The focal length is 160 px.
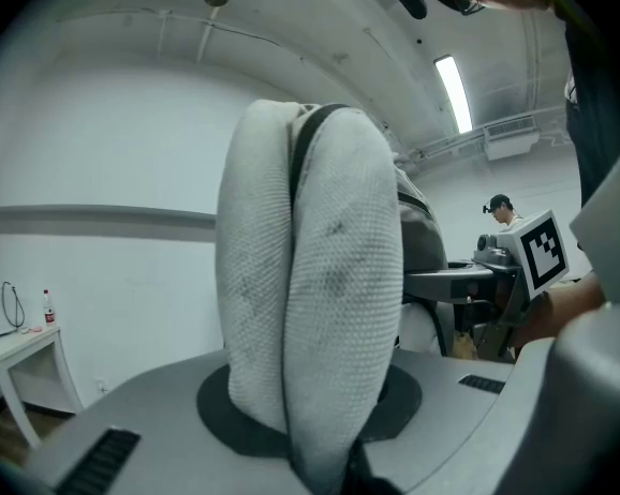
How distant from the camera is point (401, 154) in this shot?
2.336 metres

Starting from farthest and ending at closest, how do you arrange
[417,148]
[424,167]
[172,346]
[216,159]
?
[424,167] > [417,148] > [216,159] > [172,346]

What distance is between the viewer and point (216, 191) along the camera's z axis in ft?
2.865

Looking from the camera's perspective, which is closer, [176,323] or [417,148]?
[176,323]

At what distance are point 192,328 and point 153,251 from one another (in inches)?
20.67

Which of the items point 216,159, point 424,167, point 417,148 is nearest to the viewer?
point 216,159

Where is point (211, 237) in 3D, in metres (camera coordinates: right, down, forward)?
(-0.640, -0.073, 0.955)

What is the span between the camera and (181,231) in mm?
837

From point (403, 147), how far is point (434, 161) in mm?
759

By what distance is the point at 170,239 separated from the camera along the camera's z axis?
787 millimetres

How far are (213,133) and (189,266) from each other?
36.02 inches

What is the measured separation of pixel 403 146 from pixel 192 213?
9.342 feet

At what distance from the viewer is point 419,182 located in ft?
9.782

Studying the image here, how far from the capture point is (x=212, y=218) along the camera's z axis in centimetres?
88.4

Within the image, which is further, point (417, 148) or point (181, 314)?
point (417, 148)

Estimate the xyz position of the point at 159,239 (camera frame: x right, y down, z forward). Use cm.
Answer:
(-89.4, -6.1, 74.5)

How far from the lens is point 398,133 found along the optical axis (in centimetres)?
187.3

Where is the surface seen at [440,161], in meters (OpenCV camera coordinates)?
(2.287, -1.537, 2.262)

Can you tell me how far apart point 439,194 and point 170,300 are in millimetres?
3941

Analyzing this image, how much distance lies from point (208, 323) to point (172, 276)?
0.366 metres

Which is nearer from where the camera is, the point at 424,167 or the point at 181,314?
the point at 181,314

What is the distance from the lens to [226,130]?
0.949 m

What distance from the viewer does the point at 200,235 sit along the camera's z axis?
0.907 m
